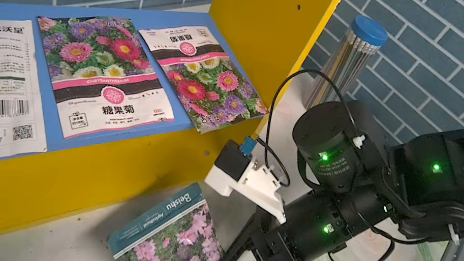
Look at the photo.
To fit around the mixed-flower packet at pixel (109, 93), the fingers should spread 4.3 in.
